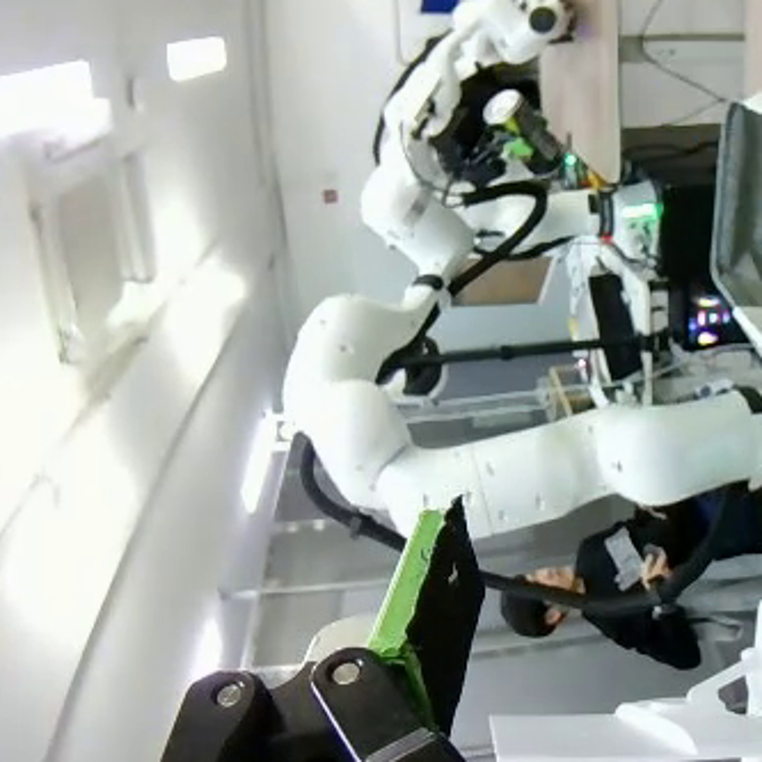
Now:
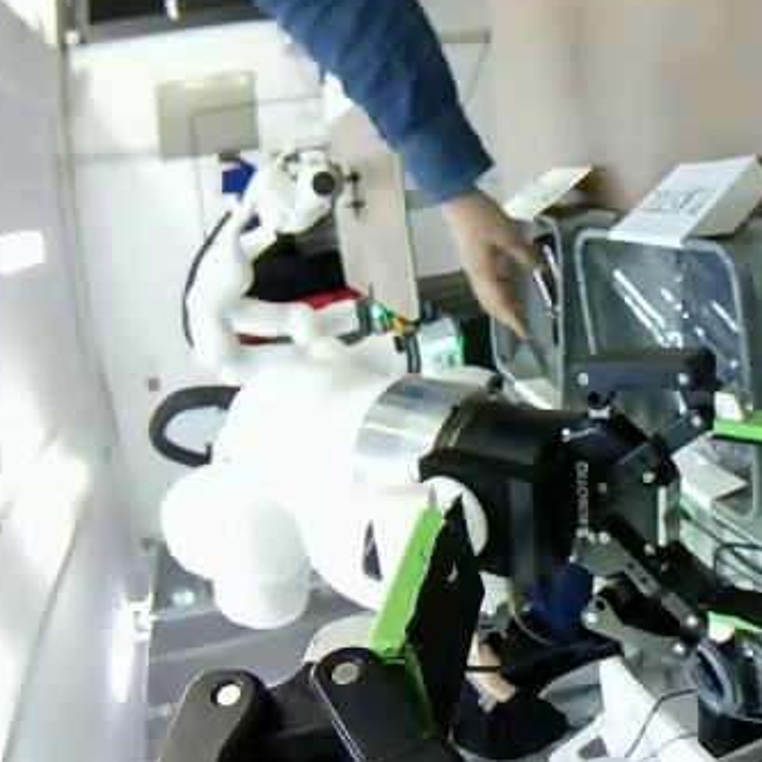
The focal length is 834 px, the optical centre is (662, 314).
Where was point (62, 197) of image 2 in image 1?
[250, 7]
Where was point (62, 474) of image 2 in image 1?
[218, 286]
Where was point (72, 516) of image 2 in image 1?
[226, 325]
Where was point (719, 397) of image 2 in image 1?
out of view
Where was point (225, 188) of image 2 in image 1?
[424, 8]
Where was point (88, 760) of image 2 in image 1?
[204, 574]
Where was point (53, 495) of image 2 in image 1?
[209, 304]
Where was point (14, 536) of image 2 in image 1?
[161, 345]
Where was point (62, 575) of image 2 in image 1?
[206, 386]
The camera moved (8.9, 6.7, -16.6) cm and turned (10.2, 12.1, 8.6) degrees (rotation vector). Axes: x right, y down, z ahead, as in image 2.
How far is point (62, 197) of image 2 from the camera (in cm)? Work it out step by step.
Same point in image 1: (250, 7)
Lens distortion: too large to triangulate
Depth ≈ 461.9 cm
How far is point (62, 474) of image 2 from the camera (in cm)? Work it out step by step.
Same point in image 1: (218, 286)
Lens distortion: too large to triangulate
Depth ≈ 361.6 cm
